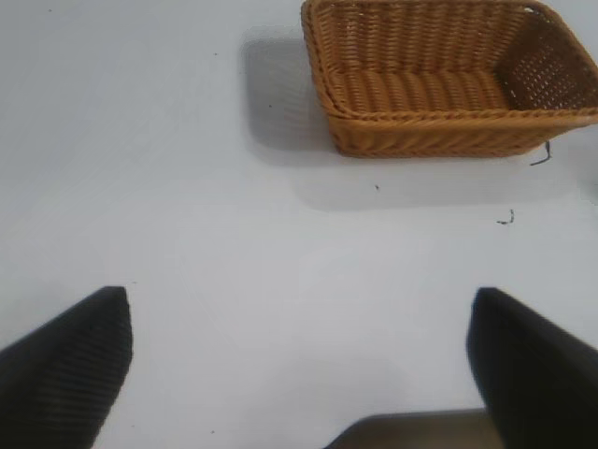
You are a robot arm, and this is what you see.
How much more distant from the viewpoint is the spot at pixel (128, 146) than the spot at pixel (333, 386), in inches?
3.9in
How much more distant from the viewpoint is the spot at pixel (578, 206) than the spot at pixel (417, 132), in inches?
2.3in
How much more distant from the viewpoint is the spot at pixel (123, 46) than the spot at pixel (498, 402), in inches?
15.2in
Please compute the straight-line distance between the spot at pixel (498, 402) and the spot at pixel (333, 386). In inches, please.
9.0in
Give the depth of the spot at pixel (513, 385) relative to the camera. In inches, please.
4.1in
